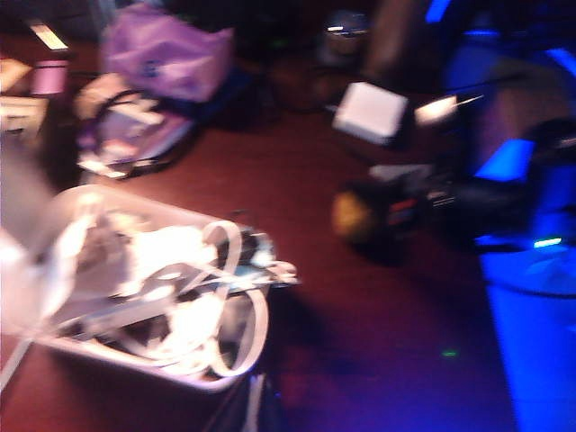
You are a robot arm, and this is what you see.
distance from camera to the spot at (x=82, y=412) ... 40 cm
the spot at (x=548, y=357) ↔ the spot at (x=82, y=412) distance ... 53 cm
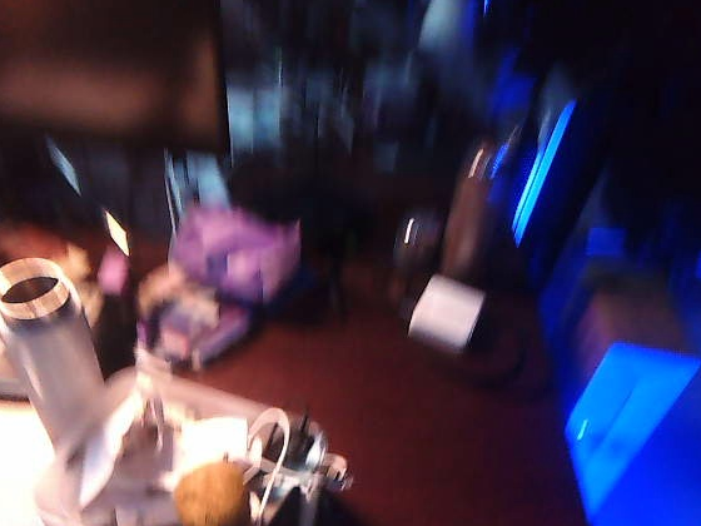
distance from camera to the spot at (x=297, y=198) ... 89 cm
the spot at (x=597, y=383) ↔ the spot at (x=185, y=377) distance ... 53 cm
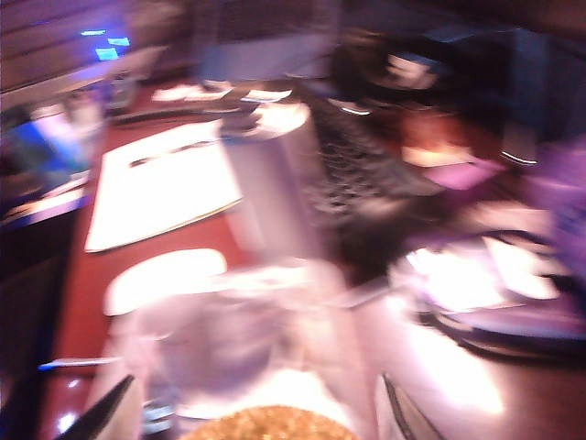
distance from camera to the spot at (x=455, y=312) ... 34 cm
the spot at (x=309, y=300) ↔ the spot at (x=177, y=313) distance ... 8 cm
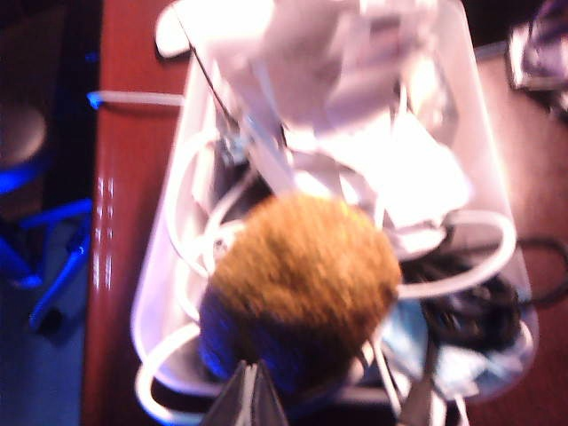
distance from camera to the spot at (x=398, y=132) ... 21 cm
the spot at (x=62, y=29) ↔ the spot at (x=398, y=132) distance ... 82 cm
